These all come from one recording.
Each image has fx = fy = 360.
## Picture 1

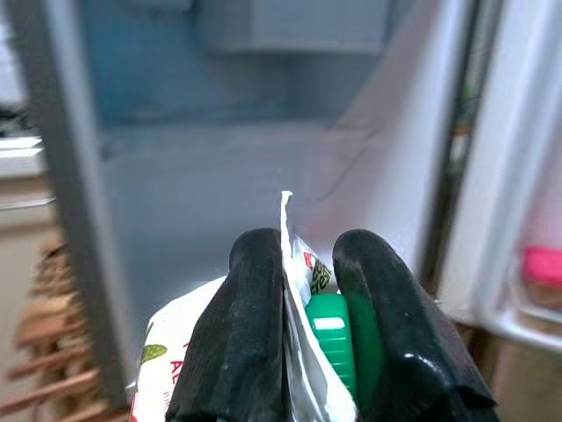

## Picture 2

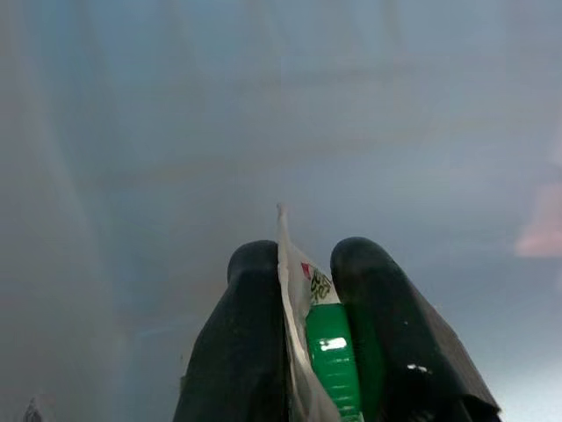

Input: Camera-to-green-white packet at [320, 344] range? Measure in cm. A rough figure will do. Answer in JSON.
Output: {"estimate_cm": 7}
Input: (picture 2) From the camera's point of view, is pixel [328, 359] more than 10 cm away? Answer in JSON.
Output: {"estimate": false}
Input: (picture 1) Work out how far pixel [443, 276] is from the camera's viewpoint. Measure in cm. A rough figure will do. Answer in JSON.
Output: {"estimate_cm": 44}
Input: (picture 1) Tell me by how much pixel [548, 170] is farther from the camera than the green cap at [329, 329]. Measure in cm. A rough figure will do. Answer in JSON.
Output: {"estimate_cm": 28}
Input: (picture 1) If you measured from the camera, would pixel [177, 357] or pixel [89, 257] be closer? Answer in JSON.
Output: {"estimate": "pixel [177, 357]"}
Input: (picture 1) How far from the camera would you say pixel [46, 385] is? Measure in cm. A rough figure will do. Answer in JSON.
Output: {"estimate_cm": 37}
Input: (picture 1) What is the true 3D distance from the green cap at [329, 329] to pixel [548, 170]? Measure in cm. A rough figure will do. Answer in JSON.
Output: {"estimate_cm": 38}
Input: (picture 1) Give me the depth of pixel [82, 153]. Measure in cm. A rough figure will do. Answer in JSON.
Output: {"estimate_cm": 25}
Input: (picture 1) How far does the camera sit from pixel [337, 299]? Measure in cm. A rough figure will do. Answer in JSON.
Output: {"estimate_cm": 8}
